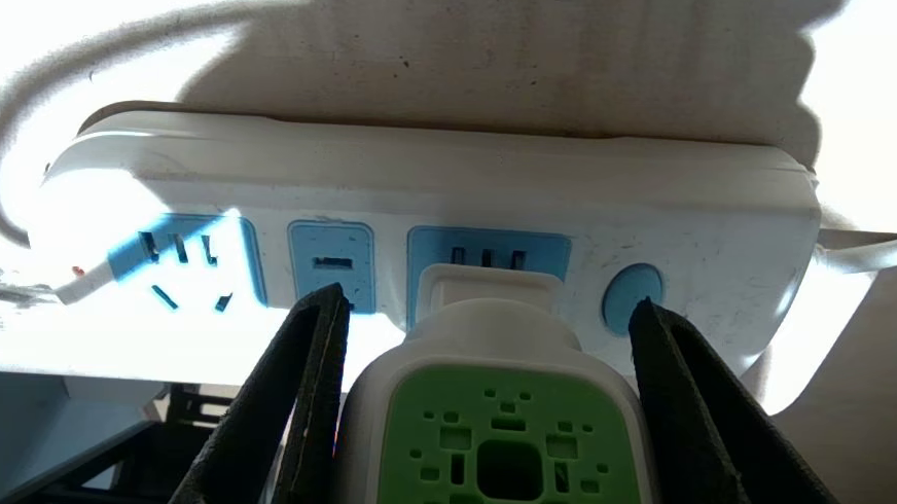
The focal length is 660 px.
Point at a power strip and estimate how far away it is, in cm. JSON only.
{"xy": [213, 212], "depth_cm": 14.2}
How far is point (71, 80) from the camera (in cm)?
14.7
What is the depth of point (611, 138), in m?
0.15
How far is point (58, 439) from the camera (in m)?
1.03
